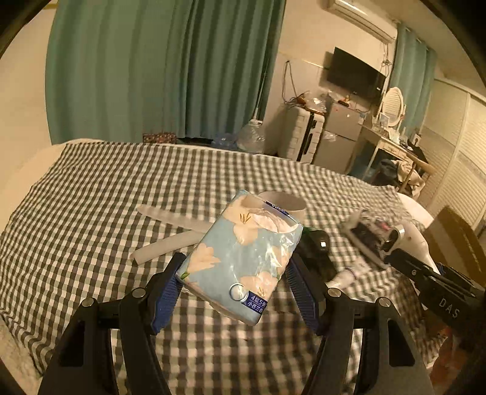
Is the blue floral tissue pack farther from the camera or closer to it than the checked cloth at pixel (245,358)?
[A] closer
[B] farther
A
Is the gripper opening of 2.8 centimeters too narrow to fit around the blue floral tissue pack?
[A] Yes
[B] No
A
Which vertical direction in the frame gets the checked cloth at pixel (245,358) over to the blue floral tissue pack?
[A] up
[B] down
A
